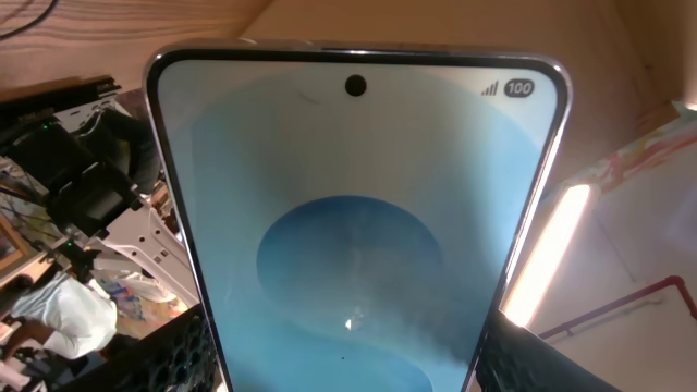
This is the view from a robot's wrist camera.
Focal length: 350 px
The distance from the camera to the phone located at (x=359, y=218) is 7.3 centimetres.
In terms of distance to the camera, between the surface at (x=576, y=78) and the surface at (x=394, y=362) the larger belongs to the surface at (x=576, y=78).
The Euclidean distance from the surface at (x=582, y=71) to the phone located at (x=359, y=218) measures 89.6 centimetres.
The camera's distance to the surface at (x=582, y=71) comes out to 76.0 centimetres.
The depth of the surface at (x=147, y=16) is 43.8 centimetres.
From where the picture was taken, the surface at (x=305, y=59) is about 5.9 centimetres away.
The surface at (x=435, y=122) is at a depth of 6.3 centimetres.
The camera sees the surface at (x=592, y=366) at a depth of 205.3 centimetres.
